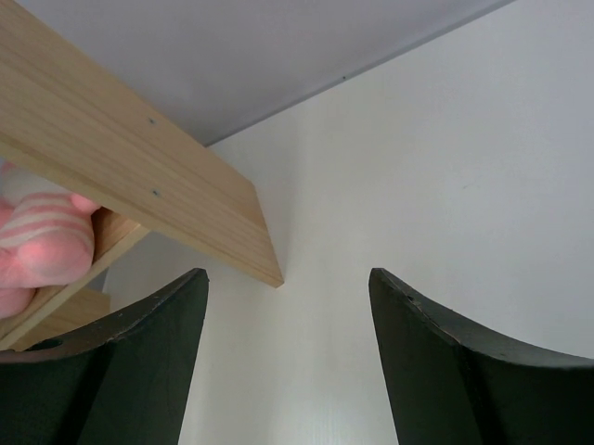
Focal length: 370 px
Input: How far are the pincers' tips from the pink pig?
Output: From the fingertips, the distance to the pink pig comes to 28.5 cm.
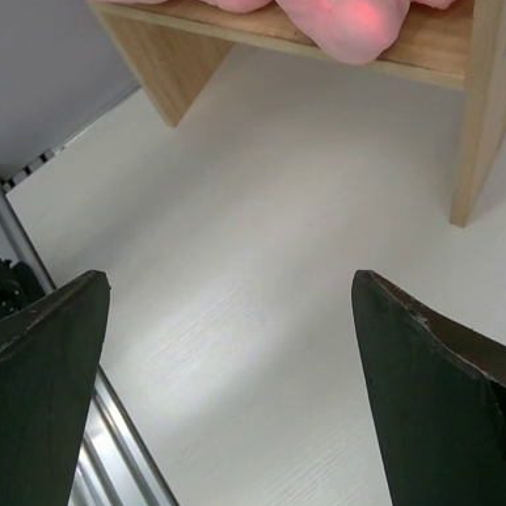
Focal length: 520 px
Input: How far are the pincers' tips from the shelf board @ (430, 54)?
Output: From the fingertips, the distance to the shelf board @ (430, 54) comes to 28.3 cm.
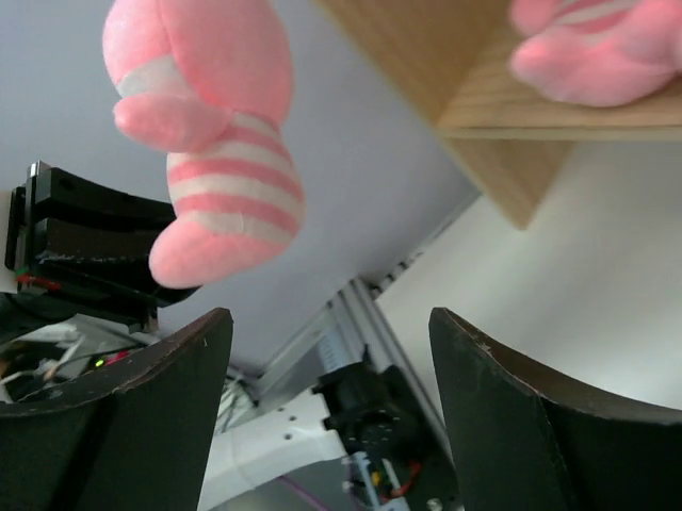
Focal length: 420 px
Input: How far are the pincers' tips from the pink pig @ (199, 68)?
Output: From the fingertips, the distance to the pink pig @ (199, 68) comes to 13.1 cm.
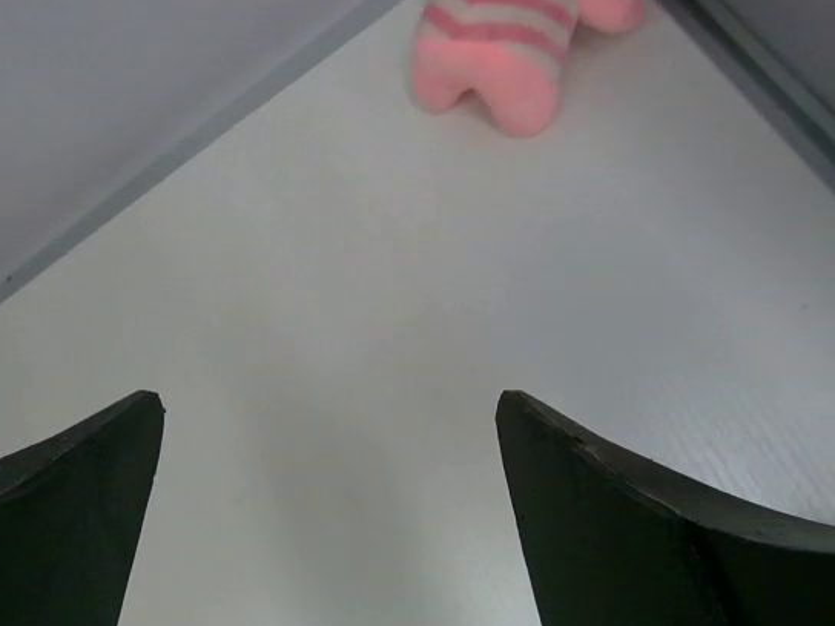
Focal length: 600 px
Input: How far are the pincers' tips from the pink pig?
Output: From the fingertips, the distance to the pink pig comes to 26.7 cm.
